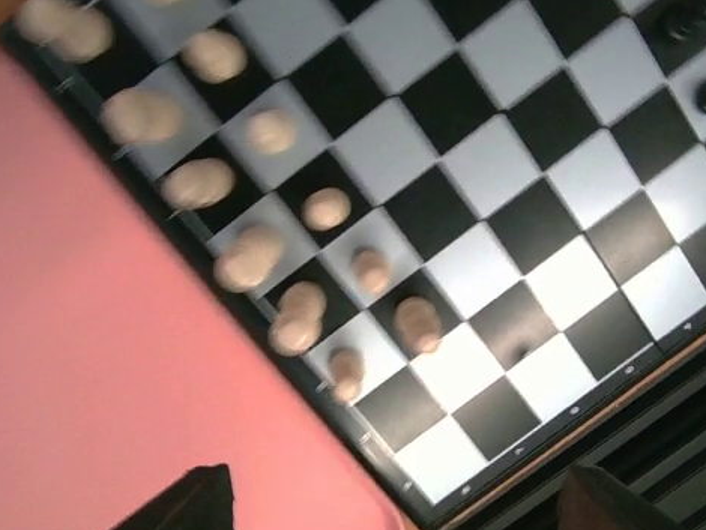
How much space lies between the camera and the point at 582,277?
0.253m

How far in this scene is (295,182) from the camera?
24.4 centimetres

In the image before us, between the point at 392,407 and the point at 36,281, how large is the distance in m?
0.165

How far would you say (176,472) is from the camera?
10.99 inches

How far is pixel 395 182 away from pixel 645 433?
7.24 inches

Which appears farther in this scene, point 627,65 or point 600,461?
point 600,461

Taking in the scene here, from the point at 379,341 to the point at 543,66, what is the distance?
133 millimetres

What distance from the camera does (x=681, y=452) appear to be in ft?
0.939

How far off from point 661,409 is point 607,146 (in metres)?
0.137

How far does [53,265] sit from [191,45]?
0.366 ft

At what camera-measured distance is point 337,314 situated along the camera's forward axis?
25.4 cm

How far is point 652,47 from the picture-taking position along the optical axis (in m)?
0.236

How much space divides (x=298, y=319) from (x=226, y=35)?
0.373 ft

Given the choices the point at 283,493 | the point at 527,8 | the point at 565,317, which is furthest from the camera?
the point at 283,493

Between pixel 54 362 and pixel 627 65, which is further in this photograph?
pixel 54 362

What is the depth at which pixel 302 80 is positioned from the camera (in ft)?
0.778

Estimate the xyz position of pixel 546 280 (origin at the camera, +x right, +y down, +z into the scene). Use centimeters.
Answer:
(8.5, 0.7, 25.3)

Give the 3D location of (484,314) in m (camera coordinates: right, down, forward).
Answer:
(0.058, 0.022, 0.255)

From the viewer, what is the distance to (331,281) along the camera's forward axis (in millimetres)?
251

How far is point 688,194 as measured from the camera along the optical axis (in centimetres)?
24.7

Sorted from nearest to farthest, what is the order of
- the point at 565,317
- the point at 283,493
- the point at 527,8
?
the point at 527,8, the point at 565,317, the point at 283,493

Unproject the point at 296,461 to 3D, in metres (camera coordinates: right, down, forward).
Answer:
(-0.027, 0.094, 0.279)
